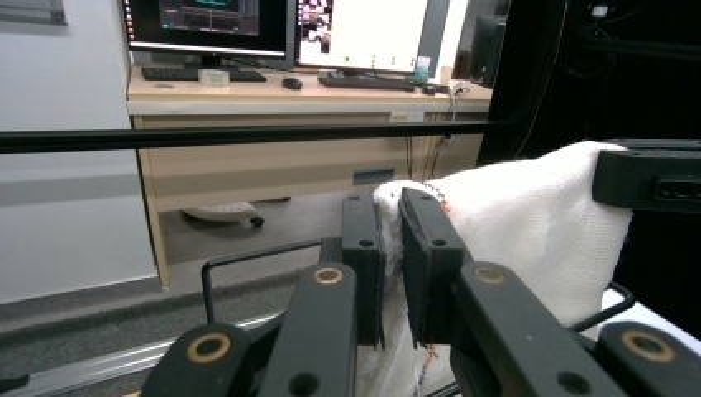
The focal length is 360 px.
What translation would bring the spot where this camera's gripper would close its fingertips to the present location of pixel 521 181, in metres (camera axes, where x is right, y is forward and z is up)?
(0.059, 0.031, 0.015)

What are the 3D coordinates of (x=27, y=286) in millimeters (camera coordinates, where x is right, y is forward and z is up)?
(-1032, 1135, -281)

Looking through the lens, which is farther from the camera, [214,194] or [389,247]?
[214,194]

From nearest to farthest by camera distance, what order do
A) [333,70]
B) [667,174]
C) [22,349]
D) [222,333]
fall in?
[222,333] < [667,174] < [22,349] < [333,70]

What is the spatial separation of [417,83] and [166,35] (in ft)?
3.558

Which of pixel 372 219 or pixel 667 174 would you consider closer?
pixel 372 219

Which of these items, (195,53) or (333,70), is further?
(333,70)

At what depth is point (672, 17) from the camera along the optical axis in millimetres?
1119

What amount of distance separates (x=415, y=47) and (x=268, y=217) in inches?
45.23

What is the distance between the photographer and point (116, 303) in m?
1.281

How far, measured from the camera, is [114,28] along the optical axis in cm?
97.7

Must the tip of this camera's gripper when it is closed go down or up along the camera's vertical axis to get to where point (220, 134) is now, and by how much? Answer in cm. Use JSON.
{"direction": "up", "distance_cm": 16.9}

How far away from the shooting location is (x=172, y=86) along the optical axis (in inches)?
45.91

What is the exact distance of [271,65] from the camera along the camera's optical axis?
164.2 cm

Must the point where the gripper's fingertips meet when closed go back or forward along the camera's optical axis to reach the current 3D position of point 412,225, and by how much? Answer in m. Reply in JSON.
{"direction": "back", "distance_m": 0.026}

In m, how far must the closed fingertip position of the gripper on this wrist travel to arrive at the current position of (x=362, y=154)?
1.447

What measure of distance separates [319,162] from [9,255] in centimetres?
103.6

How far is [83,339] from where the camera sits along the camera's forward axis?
3.715 ft

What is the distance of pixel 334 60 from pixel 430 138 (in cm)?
56.7

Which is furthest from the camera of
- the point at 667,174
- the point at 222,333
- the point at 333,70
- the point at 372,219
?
the point at 333,70

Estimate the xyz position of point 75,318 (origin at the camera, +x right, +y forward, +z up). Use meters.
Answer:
(-0.933, 1.204, -0.405)

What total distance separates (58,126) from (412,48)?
1456 mm

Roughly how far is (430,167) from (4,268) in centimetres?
160.9

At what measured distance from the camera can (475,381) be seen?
0.215 ft

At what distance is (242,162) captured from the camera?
1.325 metres

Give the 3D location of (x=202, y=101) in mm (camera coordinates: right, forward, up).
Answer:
(-464, 1118, 304)

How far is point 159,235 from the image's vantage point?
1.281 m
